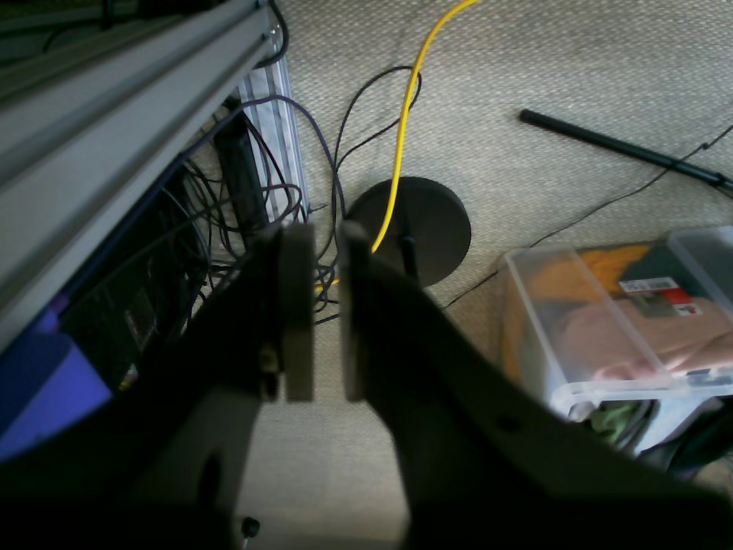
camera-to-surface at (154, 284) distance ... 599 mm
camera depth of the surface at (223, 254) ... 748 mm
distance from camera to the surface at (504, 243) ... 778 mm
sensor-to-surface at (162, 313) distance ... 626 mm
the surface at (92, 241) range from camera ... 171 mm
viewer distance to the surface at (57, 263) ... 150 mm
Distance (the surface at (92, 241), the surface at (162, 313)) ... 503 mm
